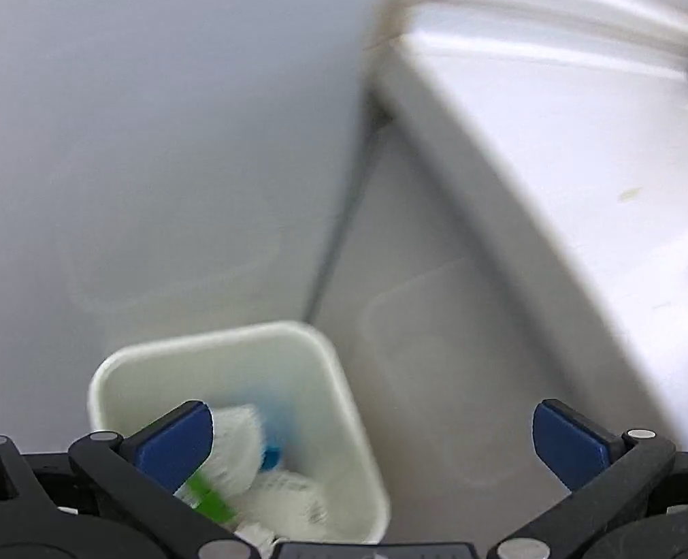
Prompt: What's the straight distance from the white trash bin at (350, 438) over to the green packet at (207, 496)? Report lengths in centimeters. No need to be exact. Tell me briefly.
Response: About 15 cm apart.

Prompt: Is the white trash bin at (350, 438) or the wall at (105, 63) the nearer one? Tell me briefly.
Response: That would be the wall.

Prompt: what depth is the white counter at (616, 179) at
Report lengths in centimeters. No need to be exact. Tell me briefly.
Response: It's roughly 24 cm from the lens.

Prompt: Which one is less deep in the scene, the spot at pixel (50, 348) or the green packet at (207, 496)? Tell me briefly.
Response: Looks like the spot at pixel (50, 348).

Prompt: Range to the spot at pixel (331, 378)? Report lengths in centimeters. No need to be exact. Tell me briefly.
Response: 43 cm, roughly.

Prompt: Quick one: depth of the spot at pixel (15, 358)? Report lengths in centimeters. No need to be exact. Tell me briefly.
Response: I'd estimate 35 cm.

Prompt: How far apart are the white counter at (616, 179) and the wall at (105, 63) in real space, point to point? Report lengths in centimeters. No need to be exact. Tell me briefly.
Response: It's about 26 cm.

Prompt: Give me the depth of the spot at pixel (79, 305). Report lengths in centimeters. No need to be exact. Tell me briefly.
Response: Close to 34 cm.

